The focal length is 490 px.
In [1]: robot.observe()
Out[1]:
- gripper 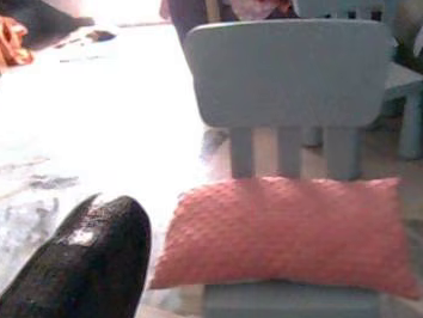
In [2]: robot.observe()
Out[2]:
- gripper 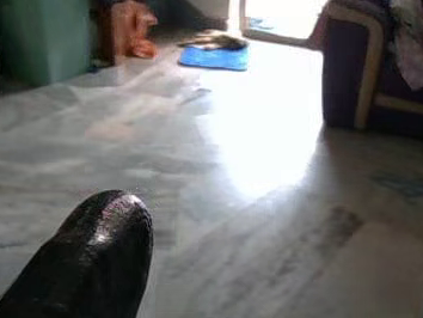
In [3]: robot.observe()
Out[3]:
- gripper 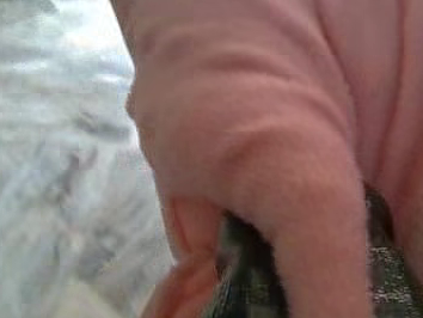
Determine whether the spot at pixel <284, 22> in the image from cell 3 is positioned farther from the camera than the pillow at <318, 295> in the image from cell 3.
Yes

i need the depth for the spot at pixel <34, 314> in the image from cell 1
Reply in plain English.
Roughly 7 centimetres.

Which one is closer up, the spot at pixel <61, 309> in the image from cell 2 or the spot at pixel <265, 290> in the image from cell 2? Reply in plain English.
The spot at pixel <61, 309> in the image from cell 2 is in front.

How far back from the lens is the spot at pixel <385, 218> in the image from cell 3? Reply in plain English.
Maybe 7 centimetres.

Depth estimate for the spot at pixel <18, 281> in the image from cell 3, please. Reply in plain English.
104 centimetres.

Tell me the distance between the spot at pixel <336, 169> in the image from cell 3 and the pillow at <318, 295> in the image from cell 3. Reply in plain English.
It's about 2 centimetres.

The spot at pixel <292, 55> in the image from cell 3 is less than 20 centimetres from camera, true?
Yes

